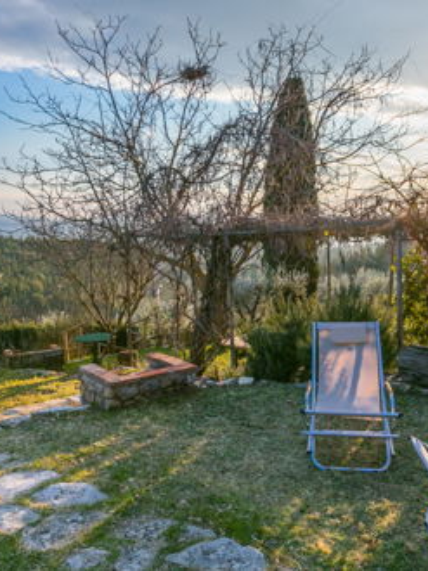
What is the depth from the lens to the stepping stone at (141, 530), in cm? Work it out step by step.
Opposite edges: (115, 529), (170, 528)
Actual span parallel to the image plane ≈ 28.1 cm
Apparent span = √((170 - 115)² + (529 - 528)²) = 55 px
Focal length ≈ 590 px
Depth = focal length · actual span / apparent span = 590 · 28.1 / 55 = 301.4 cm
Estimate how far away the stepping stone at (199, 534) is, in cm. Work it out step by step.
Opposite edges: (180, 530), (216, 536)
Actual span parallel to the image plane ≈ 18.0 cm
Apparent span = √((216 - 180)² + (536 - 530)²) = 36 px
Depth = focal length · actual span / apparent span = 590 · 18.0 / 36 = 295.0 cm
